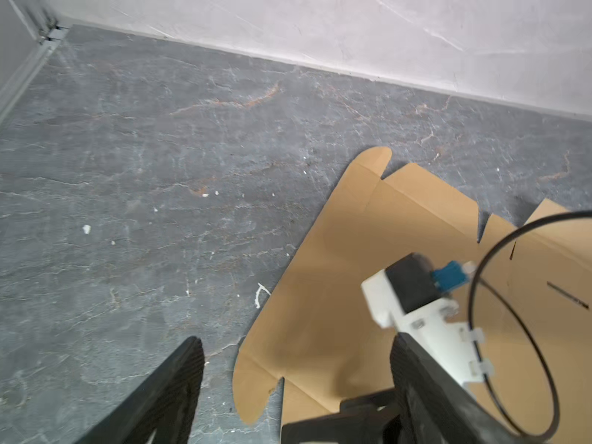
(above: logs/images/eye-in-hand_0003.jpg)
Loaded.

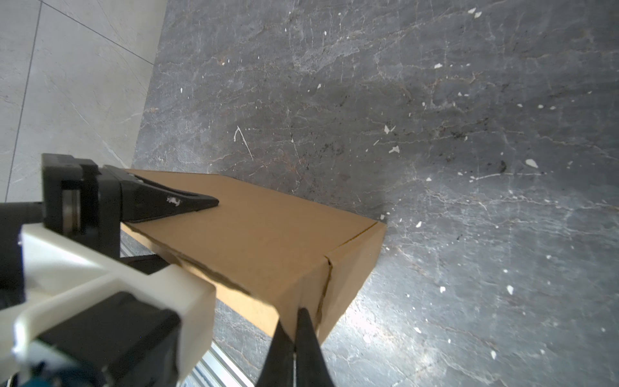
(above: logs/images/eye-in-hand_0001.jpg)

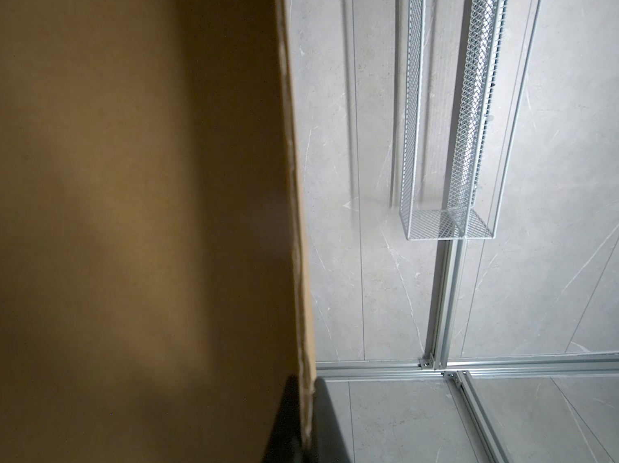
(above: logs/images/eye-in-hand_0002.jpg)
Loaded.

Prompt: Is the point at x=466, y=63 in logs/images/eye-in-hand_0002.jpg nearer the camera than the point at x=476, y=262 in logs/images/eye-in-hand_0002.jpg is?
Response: Yep.

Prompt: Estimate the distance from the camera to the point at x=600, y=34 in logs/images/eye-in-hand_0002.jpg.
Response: 0.411 m.

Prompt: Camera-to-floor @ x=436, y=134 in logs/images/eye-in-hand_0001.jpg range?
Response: 0.226 m.

